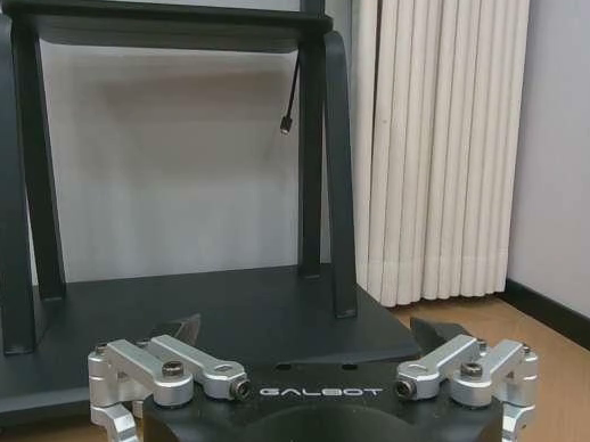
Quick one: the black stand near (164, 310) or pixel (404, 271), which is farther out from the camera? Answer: pixel (404, 271)
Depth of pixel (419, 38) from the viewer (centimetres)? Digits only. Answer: 87.2
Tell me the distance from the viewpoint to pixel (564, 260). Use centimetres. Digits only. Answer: 91.2
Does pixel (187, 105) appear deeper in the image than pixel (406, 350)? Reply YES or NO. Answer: YES
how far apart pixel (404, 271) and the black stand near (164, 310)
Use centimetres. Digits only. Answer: 50.5
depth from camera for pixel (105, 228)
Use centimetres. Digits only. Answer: 95.3
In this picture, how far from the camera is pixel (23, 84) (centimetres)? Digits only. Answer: 73.7
